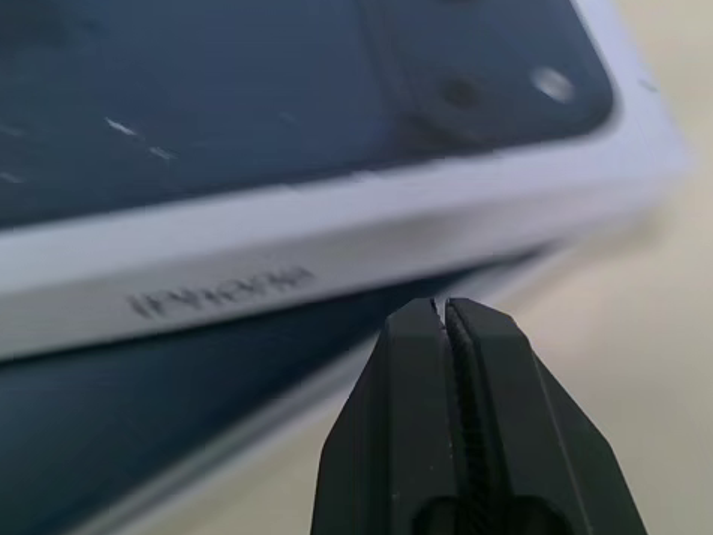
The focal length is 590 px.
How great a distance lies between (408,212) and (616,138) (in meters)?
0.05

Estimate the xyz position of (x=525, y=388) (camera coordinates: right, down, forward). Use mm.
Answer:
(20, 14, 69)

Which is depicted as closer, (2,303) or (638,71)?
(2,303)

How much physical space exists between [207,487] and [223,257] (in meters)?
0.04

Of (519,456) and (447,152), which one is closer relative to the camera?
(519,456)

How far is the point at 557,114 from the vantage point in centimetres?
11.3

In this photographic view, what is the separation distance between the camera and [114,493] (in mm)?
105

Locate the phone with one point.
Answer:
(66, 445)

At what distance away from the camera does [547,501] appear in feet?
0.19

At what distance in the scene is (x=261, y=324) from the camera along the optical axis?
4.46 inches

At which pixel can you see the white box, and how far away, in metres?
(187,475), 0.107 metres

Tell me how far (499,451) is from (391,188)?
2.02 inches

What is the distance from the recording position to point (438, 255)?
11.4 cm

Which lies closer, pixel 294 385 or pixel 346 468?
pixel 346 468

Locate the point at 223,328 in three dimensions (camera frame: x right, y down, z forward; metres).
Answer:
(-0.025, 0.012, 0.112)

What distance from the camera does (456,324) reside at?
3.21 inches

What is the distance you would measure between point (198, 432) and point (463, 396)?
0.06m

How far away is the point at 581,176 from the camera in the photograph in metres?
0.11

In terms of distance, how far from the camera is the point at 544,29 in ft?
0.39
